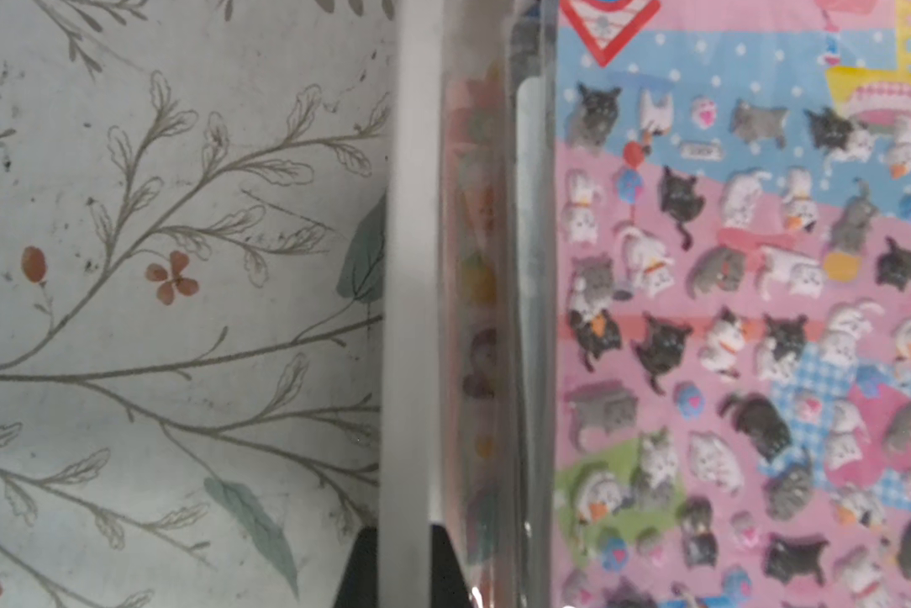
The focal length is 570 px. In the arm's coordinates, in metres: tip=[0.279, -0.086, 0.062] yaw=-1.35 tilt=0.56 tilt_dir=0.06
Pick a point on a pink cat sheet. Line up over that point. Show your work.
Pink cat sheet: pixel (754, 536)
Spot straight below the gripper: (377, 467)
Gap right in the image ≈ 0.070 m
Gap up in the image ≈ -0.003 m
Image right, in the arm's axes = (cos(yaw), sin(yaw)) = (cos(-1.35), sin(-1.35)) = (0.219, -0.976)
Image up, in the arm's axes = (-sin(yaw), cos(yaw)) = (0.976, 0.219)
Move = gap right × image right + gap up × image up = 0.070 × (0.219, -0.976) + (-0.003) × (0.976, 0.219) = (0.012, -0.069) m
New position = tip + move = (0.279, -0.086) + (0.012, -0.069) = (0.291, -0.155) m
Length of the move = √(0.012² + (-0.069)²) = 0.070 m
Lined up already (within 0.02 m)? 0.070 ≥ 0.02, so no
